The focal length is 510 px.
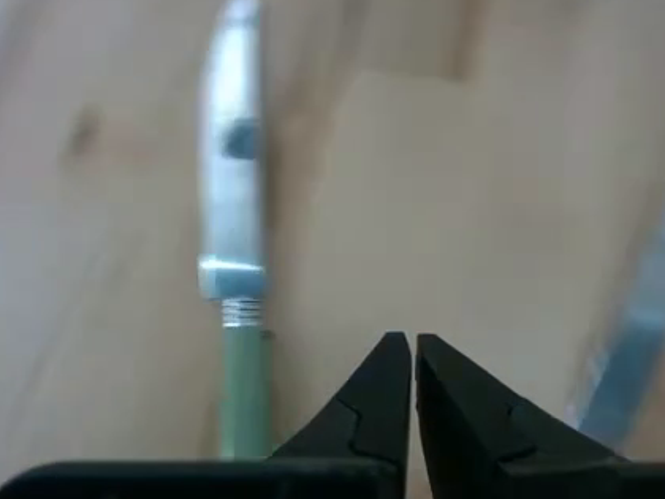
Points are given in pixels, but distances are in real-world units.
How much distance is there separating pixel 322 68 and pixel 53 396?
0.452ft

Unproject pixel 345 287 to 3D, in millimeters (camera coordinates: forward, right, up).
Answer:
(160, 4, -12)

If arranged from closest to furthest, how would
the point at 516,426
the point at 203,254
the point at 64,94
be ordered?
the point at 516,426 < the point at 203,254 < the point at 64,94

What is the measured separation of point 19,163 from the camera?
0.18m

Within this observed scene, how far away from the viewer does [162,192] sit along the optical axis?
175mm

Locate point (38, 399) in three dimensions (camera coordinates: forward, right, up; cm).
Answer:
(15.8, -8.8, -4.5)

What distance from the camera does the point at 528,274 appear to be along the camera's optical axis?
0.15 m

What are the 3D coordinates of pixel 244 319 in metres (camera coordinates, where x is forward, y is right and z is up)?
(0.159, -0.027, -0.021)

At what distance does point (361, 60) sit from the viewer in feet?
0.60

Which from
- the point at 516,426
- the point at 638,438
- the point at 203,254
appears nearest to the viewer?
the point at 516,426

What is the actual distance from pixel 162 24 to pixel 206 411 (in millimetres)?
141

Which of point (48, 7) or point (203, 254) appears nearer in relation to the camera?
point (203, 254)

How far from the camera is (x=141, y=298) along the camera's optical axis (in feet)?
0.54

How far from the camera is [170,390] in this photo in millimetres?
155

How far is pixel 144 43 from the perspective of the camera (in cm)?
19.4

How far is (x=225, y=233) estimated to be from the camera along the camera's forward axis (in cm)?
16.7

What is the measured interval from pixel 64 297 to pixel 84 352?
0.065ft

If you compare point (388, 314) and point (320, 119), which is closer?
point (388, 314)

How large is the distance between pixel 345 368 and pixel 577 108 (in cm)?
11.7

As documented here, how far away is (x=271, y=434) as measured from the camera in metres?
0.15

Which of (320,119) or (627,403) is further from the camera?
(320,119)

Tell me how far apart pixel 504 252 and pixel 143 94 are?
0.447 ft

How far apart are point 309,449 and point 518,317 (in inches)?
4.33
